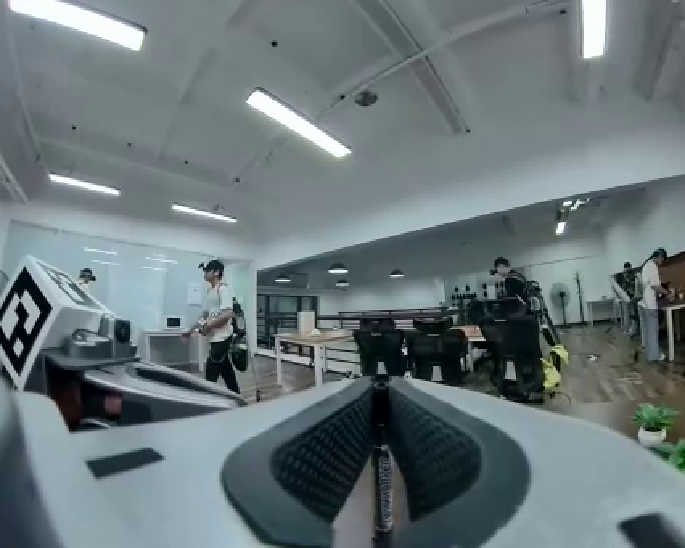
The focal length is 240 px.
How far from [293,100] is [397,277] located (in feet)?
12.386

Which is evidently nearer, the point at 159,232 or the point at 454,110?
the point at 454,110

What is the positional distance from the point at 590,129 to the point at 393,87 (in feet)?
7.890

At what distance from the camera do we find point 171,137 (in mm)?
3270

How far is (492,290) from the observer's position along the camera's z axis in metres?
4.313

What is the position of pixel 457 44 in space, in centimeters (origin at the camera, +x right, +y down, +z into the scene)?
(102.1, -221.3, 157.6)

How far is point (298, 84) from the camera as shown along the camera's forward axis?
2454 millimetres

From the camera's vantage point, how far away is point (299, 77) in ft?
7.725

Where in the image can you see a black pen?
[380,498]

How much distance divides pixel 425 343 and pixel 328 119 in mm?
3038

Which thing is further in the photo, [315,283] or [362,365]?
[315,283]

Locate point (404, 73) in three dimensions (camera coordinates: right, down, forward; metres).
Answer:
(0.612, -2.214, 2.105)

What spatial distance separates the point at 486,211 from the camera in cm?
253.9

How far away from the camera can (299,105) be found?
279.2 centimetres

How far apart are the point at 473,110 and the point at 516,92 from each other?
0.590 m

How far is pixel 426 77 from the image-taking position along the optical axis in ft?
6.592

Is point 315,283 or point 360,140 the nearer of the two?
point 360,140

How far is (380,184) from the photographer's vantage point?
3742 mm
